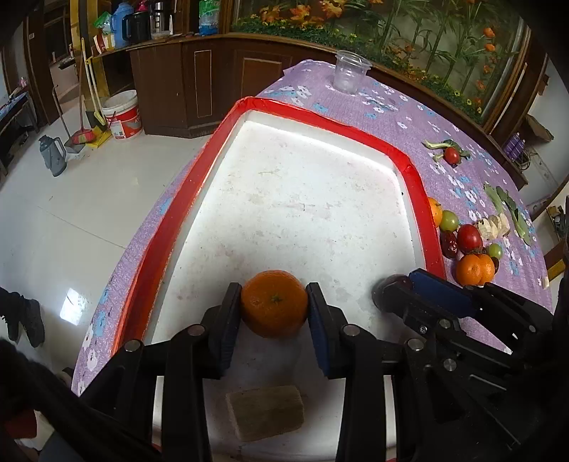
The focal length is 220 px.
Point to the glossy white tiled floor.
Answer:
[71,213]

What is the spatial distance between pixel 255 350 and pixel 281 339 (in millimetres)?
17

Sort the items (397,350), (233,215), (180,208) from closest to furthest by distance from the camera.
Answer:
(397,350), (180,208), (233,215)

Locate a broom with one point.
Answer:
(84,132)

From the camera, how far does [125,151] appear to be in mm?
1261

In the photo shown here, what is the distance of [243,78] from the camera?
109.4 centimetres

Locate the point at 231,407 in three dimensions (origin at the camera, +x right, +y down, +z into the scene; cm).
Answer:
(-2.0, 8.2, 7.8)

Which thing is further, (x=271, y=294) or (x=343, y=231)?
(x=343, y=231)

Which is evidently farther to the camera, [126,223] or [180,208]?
[126,223]

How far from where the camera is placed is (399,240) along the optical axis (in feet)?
0.586

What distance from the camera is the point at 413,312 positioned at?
9.7cm

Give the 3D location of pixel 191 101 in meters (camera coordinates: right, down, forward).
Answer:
(-0.529, -0.848, 1.153)

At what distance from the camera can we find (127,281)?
5.06 inches

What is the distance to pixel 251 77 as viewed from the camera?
108.3cm

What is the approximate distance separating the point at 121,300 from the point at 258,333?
0.323 feet

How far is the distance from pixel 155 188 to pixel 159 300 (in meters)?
1.222

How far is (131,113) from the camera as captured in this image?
3.862 ft

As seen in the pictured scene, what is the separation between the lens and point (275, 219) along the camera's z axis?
16.3 centimetres

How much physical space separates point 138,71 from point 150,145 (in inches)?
22.55
